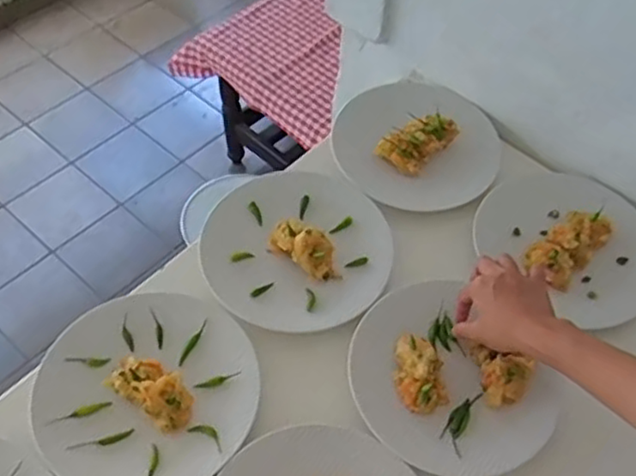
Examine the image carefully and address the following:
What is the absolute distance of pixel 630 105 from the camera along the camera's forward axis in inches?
27.86

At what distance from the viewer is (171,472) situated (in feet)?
1.936

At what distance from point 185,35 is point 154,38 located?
0.323 feet

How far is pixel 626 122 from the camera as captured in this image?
0.732 m

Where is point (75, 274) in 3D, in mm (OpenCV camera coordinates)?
(-565, 86, 1596)

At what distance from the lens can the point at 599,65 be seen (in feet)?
2.266

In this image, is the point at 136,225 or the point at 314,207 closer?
the point at 314,207

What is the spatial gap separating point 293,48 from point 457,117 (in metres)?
0.714

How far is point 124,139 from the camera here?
1.842m

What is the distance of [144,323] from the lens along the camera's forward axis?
67.3 centimetres

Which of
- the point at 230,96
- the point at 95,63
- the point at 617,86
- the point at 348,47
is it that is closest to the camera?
the point at 617,86

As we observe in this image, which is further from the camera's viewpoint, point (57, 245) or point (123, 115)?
point (123, 115)

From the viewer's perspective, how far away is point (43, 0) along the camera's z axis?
84.96 inches

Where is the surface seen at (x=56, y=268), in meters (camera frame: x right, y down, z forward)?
(-0.616, 0.071, 1.608)

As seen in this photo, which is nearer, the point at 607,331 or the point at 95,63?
the point at 607,331

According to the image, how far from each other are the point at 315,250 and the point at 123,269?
3.279 feet

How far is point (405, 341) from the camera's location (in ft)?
2.142

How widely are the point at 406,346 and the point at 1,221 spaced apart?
1331mm

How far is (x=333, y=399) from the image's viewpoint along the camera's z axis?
0.661m

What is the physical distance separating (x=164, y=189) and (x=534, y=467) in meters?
1.304

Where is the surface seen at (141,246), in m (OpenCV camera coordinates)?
(-0.419, 0.020, 1.615)

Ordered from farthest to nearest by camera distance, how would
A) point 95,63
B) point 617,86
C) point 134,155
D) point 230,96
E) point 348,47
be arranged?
point 95,63 → point 134,155 → point 230,96 → point 348,47 → point 617,86

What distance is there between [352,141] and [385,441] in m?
0.363
